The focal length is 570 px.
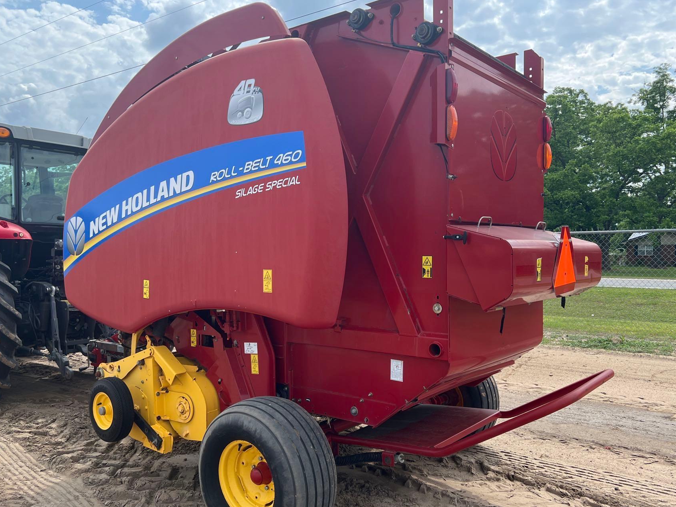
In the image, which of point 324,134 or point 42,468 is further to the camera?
point 42,468

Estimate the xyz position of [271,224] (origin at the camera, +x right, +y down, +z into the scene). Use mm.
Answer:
(-346, -150, 2966)

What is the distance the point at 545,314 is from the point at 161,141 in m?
10.2

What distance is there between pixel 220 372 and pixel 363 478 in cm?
119

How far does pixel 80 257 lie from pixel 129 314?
2.52ft

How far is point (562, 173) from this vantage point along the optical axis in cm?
3101

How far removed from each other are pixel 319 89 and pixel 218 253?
3.48 feet

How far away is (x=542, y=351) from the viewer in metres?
8.28

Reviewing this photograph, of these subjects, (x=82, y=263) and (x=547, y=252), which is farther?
(x=82, y=263)

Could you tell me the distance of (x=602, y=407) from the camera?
18.3 ft

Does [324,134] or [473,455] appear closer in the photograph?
[324,134]

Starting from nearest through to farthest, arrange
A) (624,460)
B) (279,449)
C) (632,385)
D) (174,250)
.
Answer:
(279,449) < (174,250) < (624,460) < (632,385)

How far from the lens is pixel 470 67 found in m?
3.15

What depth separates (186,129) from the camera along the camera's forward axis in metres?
3.39

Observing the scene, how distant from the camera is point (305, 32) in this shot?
340 centimetres

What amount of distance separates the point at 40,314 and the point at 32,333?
246mm

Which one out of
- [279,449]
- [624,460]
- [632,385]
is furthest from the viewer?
[632,385]

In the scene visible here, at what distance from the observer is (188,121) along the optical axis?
339 centimetres

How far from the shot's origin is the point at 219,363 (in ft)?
11.8

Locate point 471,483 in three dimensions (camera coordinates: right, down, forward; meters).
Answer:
(0.88, 1.51, 3.74)

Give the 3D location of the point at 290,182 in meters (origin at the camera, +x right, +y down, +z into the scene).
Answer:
(-0.24, -0.36, 2.88)

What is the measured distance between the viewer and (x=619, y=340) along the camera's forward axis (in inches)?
337

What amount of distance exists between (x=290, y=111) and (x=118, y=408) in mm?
2280
